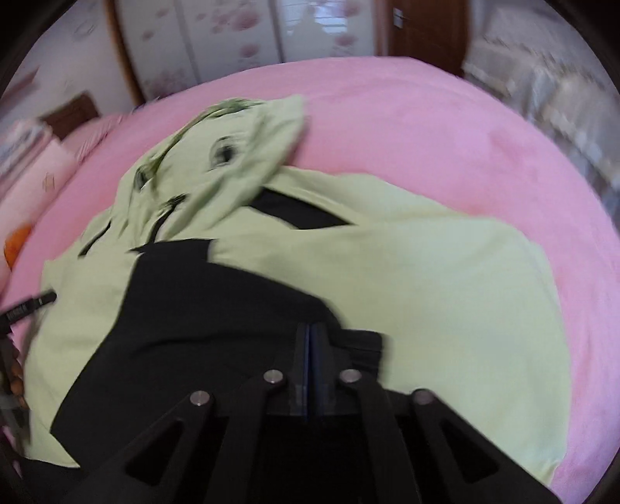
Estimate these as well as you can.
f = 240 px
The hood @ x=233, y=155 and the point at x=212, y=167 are 0.024 meters apart.
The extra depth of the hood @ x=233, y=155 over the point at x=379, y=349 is 0.097 meters.
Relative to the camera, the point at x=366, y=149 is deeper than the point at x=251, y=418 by 0.175 meters.
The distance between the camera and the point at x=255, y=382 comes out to 0.072 meters.
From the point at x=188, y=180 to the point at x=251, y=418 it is 0.228 meters.
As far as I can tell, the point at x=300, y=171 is 0.190 meters from the camera.
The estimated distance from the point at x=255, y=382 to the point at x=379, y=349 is 0.064 meters.
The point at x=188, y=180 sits 0.208 meters from the camera.
